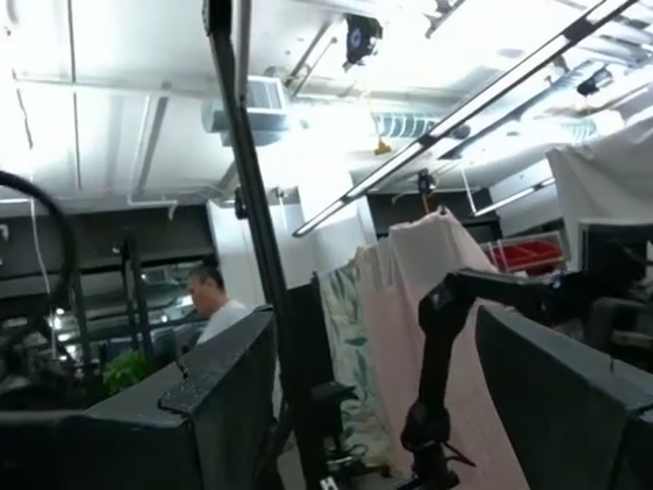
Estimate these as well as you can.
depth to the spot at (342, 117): 338 cm
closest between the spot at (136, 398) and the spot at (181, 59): the spot at (136, 398)
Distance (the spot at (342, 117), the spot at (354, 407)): 239 cm
